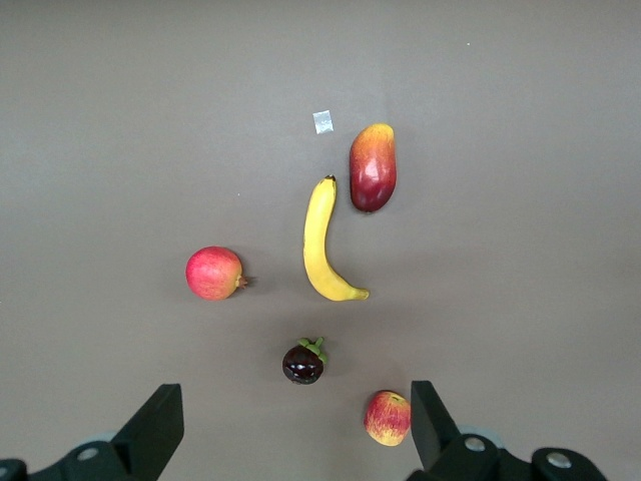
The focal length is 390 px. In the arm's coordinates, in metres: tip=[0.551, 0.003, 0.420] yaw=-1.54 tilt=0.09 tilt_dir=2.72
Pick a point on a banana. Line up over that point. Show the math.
Banana: pixel (326, 281)
Where the gripper would land: (327, 242)
Offset right in the picture ≈ -0.003 m
Offset up in the picture ≈ -0.055 m
Picture right, in the arm's axes = (cos(yaw), sin(yaw)) = (cos(-1.54), sin(-1.54)) = (0.031, -1.000)
Picture up, in the arm's axes = (-sin(yaw), cos(yaw)) = (1.000, 0.031)
Move = offset right × picture right + offset up × picture up = -0.003 × (0.031, -1.000) + (-0.055) × (1.000, 0.031) = (-0.055, 0.001) m
Goal = tip + move = (0.551, 0.003) + (-0.055, 0.001) = (0.496, 0.004) m
Length of the move = √((-0.055)² + 0.001²) = 0.055 m
Lined up before moving (within 0.02 m)? 0.055 ≥ 0.02, so no
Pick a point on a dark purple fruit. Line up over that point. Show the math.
Dark purple fruit: pixel (303, 361)
Where the gripper would land: (327, 242)
Offset right in the picture ≈ -0.036 m
Offset up in the picture ≈ -0.171 m
Picture right, in the arm's axes = (cos(yaw), sin(yaw)) = (cos(-1.54), sin(-1.54)) = (0.031, -1.000)
Picture up, in the arm's axes = (-sin(yaw), cos(yaw)) = (1.000, 0.031)
Move = offset right × picture right + offset up × picture up = -0.036 × (0.031, -1.000) + (-0.171) × (1.000, 0.031) = (-0.172, 0.031) m
Goal = tip + move = (0.551, 0.003) + (-0.172, 0.031) = (0.379, 0.034) m
Length of the move = √((-0.172)² + 0.031²) = 0.175 m
Lined up before moving (within 0.02 m)? 0.175 ≥ 0.02, so no
